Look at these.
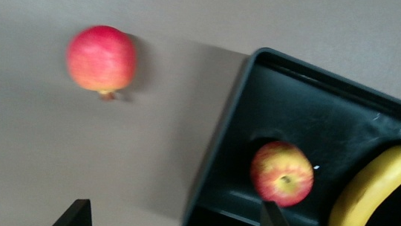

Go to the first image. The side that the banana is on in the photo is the right.
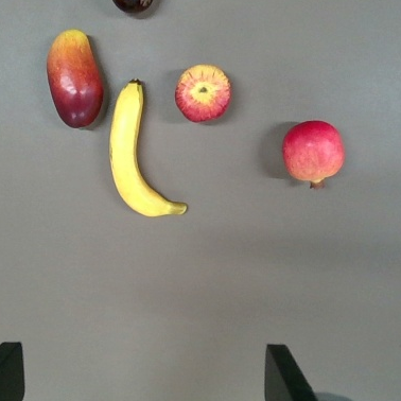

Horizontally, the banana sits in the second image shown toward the left.
